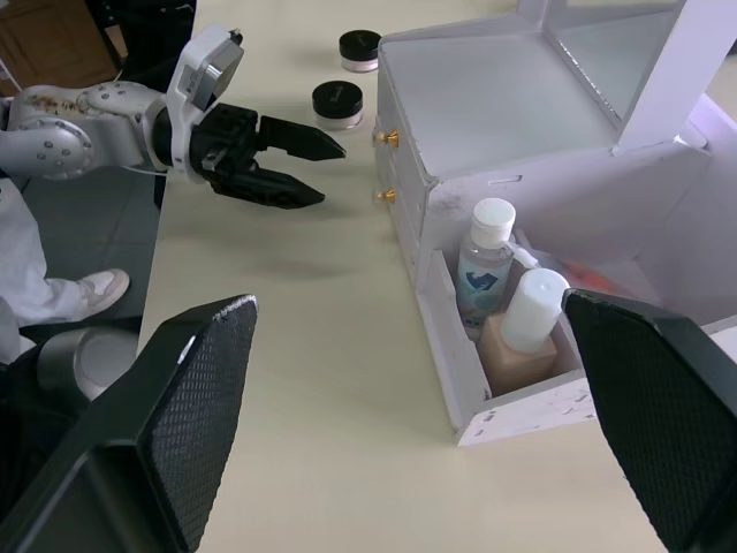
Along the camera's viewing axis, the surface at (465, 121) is 28.4 centimeters out.
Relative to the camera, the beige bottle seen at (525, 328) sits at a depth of 22.8 centimeters.
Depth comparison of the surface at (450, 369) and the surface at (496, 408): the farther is the surface at (450, 369).
